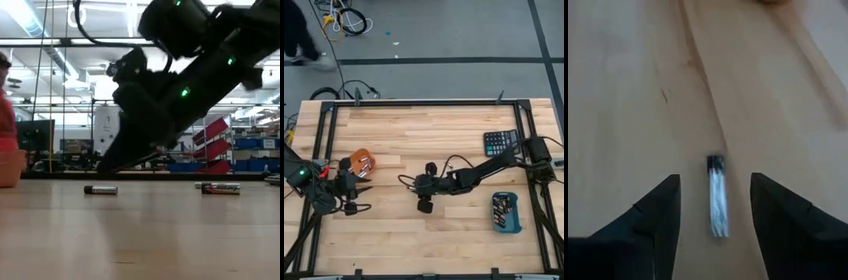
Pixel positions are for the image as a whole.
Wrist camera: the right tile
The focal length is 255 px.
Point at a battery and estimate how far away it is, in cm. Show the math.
Position in the image: (717, 204)
Opposite edges: (715, 154), (720, 237)
Size in the image = √((720 - 715)² + (237 - 154)²) = 83 px
Physical size ≈ 4.2 cm
Distance from the camera = focal length · physical size / size in the image = 255 · 4.2 / 83 = 12.9 cm
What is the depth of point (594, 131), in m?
0.154
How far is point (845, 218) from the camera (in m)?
0.130
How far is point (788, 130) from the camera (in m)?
0.155
